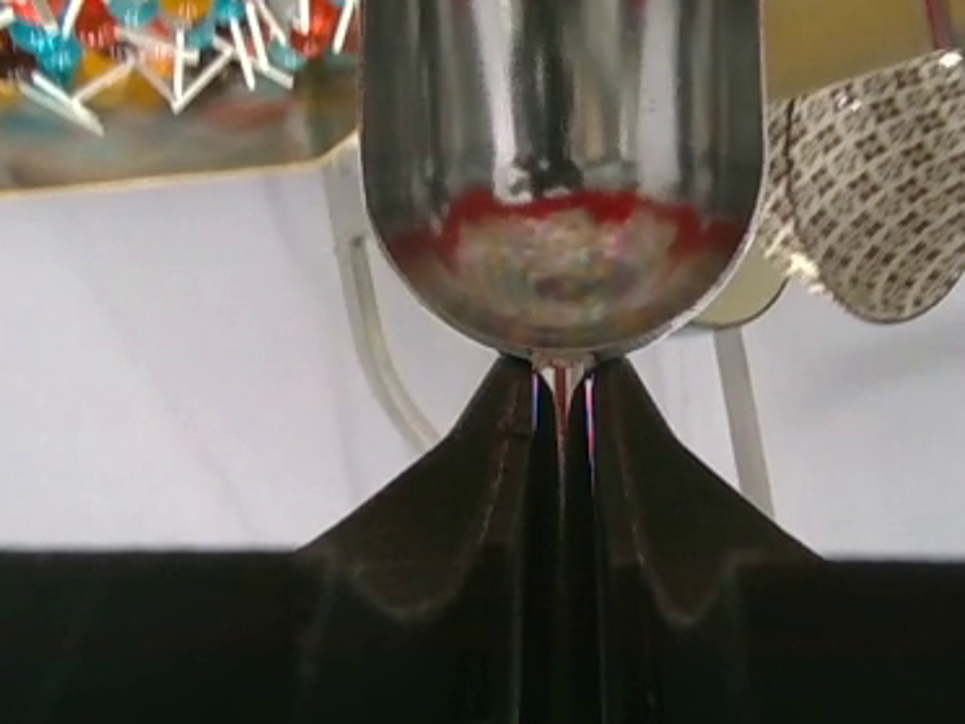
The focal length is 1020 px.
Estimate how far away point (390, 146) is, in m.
0.123
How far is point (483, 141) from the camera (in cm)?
12.2
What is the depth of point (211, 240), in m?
0.597
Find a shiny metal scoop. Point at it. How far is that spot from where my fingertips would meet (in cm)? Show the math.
Where the fingertips would meet: at (564, 366), depth ≈ 14.9 cm
Shiny metal scoop: at (564, 55), depth ≈ 12.1 cm
Ahead = object depth - fingertip depth = 12.1 - 14.9 = -2.8 cm
Right of the fingertips ≈ 0.0 cm
Down from the fingertips ≈ -4.0 cm
Straight-line distance = sqrt(ahead^2 + right^2 + down^2) = sqrt((-2.8)^2 + 0.0^2 + (-4.0)^2) = 4.9 cm
